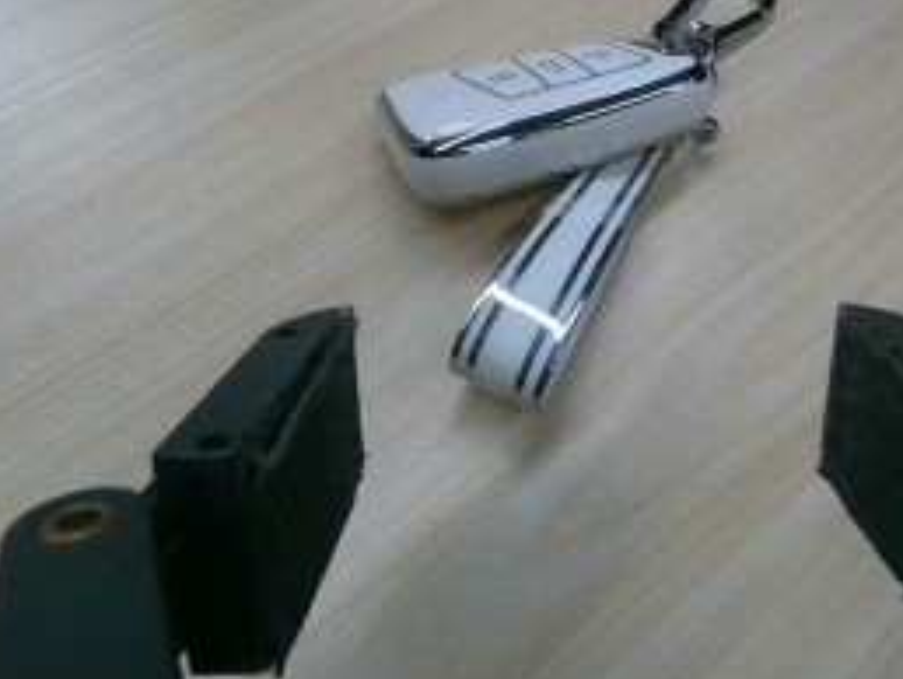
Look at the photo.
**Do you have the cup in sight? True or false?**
False.

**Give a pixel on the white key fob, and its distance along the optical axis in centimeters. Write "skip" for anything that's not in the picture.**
(x=547, y=106), 14.9 cm

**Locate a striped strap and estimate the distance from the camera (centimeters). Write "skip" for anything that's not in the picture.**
(x=565, y=278), 13.6 cm

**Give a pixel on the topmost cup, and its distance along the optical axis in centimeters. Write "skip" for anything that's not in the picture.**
skip

